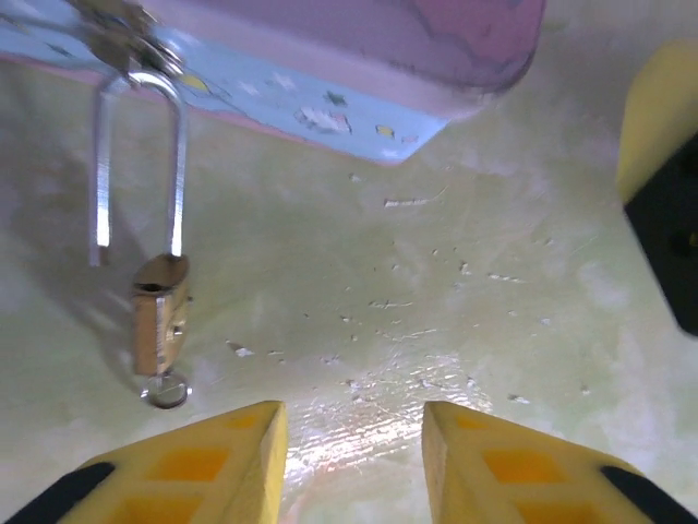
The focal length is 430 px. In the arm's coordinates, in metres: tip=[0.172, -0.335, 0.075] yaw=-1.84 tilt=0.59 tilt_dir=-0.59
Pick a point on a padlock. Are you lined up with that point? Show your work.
Padlock: at (160, 283)
Where the gripper would land: (319, 351)
Offset right in the picture ≈ -0.048 m
Offset up in the picture ≈ 0.025 m
Picture right, in the arm's axes = (cos(yaw), sin(yaw)) = (cos(-1.84), sin(-1.84)) = (-0.266, -0.964)
Picture up, in the arm's axes = (-sin(yaw), cos(yaw)) = (0.964, -0.266)
Move = offset right * picture right + offset up * picture up = -0.048 * (-0.266, -0.964) + 0.025 * (0.964, -0.266) = (0.037, 0.040) m
New position = tip + move = (0.172, -0.335) + (0.037, 0.040) = (0.209, -0.295) m
Distance to move = sqrt(0.037^2 + 0.040^2) = 0.054 m
Lined up (within 0.02 m)? 0.054 >= 0.02, so no
